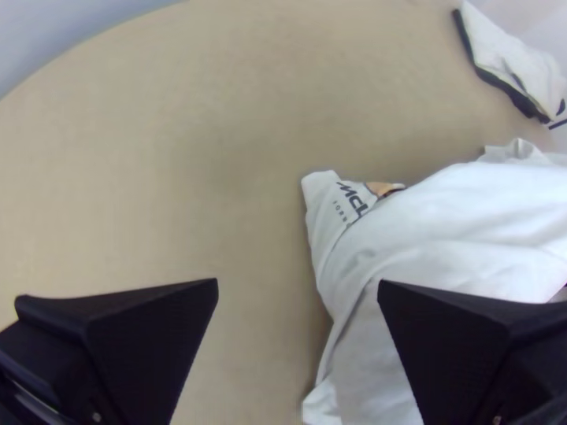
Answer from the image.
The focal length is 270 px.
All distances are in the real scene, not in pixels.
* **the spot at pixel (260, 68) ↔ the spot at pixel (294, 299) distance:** 9.1 inches.
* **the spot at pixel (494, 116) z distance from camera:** 13.3 inches.
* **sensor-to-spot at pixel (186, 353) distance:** 3.1 inches.
